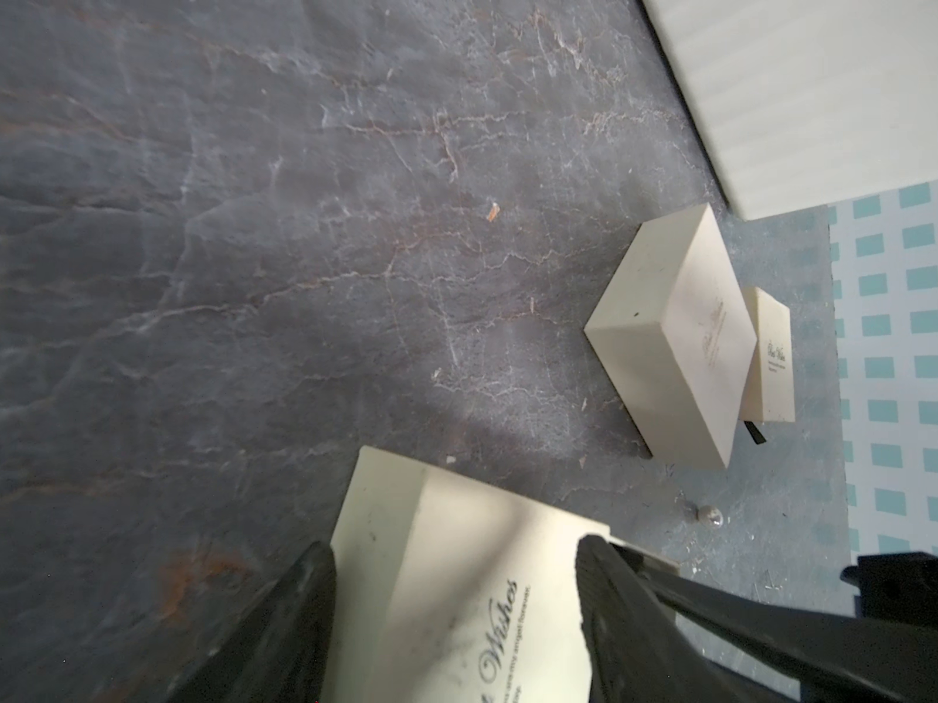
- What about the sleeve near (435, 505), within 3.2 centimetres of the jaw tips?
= Yes
